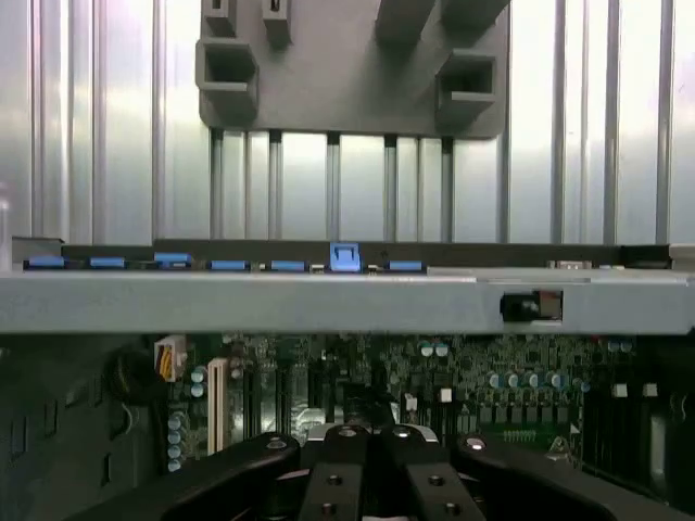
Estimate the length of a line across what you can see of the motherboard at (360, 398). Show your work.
Physical span ≈ 27.5 cm
Opposite edges: (168, 402), (586, 395)
Apparent span = √((586 - 168)² + (402 - 395)²) = 418 px
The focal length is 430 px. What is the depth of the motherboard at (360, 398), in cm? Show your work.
Distance from the camera = focal length × physical span / apparent span = 430 × 27.5 / 418 = 28.3 cm
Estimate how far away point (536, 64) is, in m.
0.301
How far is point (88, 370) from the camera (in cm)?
19.7
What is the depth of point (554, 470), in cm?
9.1
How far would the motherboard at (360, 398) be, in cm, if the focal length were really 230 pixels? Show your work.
Distance from the camera = focal length × physical span / apparent span = 230 × 27.5 / 418 = 15.1 cm
